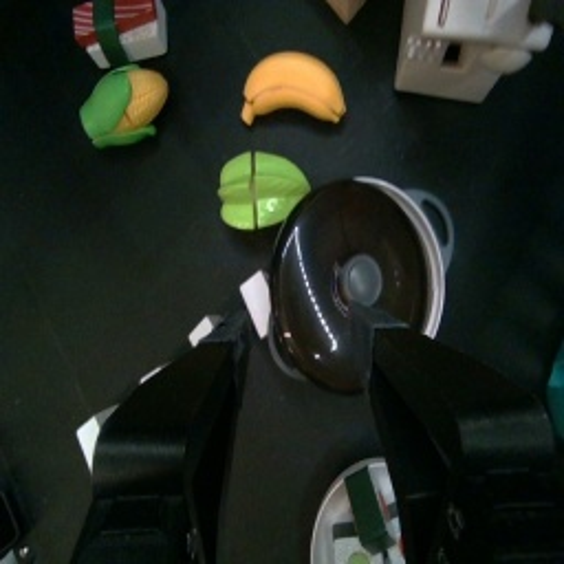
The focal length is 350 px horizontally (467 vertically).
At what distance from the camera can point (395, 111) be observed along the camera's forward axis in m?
0.308

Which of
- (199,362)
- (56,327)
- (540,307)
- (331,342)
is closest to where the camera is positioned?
(199,362)

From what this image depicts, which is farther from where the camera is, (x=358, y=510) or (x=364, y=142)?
(x=364, y=142)

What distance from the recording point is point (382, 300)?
0.739 ft

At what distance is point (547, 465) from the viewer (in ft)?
0.236

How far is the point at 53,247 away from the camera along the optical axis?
1.094 ft

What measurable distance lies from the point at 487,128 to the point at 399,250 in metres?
0.147

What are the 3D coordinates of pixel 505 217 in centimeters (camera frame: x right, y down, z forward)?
(18.8, -4.0, 29.0)

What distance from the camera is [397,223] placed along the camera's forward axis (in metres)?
0.232

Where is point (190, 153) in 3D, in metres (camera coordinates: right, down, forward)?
(-0.088, -0.090, 0.326)

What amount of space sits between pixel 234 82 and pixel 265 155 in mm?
78

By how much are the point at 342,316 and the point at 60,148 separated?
309 mm

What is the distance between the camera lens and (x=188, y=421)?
79 mm

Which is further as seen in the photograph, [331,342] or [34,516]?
[34,516]

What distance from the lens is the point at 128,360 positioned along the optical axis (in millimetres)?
318

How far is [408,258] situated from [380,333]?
0.408ft

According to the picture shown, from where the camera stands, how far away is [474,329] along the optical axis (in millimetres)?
285

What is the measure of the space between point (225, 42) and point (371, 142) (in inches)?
6.21

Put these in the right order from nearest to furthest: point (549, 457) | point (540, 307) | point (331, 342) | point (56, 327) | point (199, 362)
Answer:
point (549, 457) → point (199, 362) → point (331, 342) → point (540, 307) → point (56, 327)

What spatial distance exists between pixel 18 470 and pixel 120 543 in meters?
0.354

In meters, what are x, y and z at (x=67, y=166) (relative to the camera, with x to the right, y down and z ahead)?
(-0.215, -0.085, 0.340)

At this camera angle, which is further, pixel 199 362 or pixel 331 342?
pixel 331 342

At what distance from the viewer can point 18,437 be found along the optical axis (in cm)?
32.9
